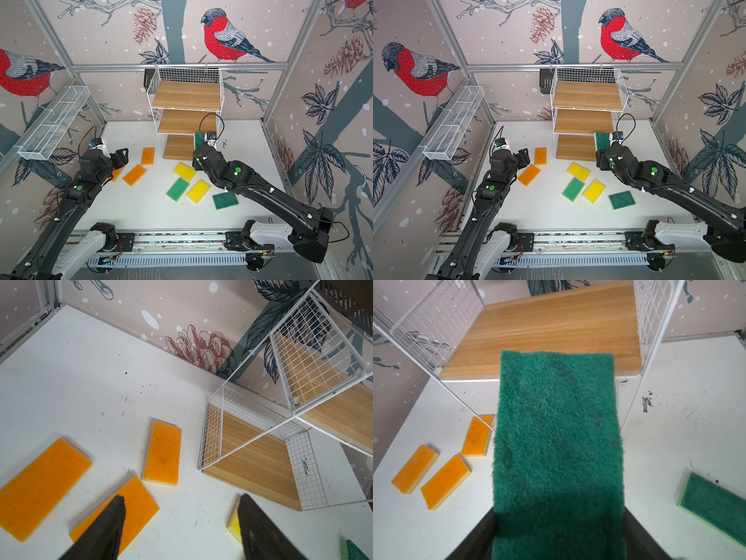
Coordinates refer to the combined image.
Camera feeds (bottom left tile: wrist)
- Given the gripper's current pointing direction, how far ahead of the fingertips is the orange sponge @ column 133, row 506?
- About 0.12 m, forward only.
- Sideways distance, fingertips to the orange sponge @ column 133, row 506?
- Best guess: 0.08 m to the left.
